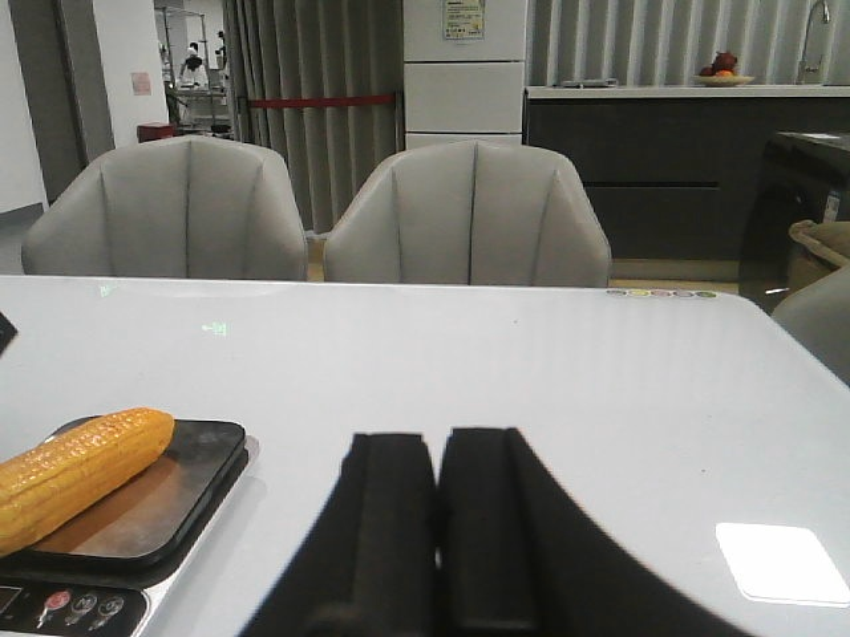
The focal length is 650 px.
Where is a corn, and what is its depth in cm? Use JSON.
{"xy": [57, 478], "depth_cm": 35.6}
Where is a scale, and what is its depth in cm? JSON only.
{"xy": [96, 580], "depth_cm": 34.5}
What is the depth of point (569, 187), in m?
1.084
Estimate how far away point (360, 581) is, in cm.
7.5
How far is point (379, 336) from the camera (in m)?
0.720
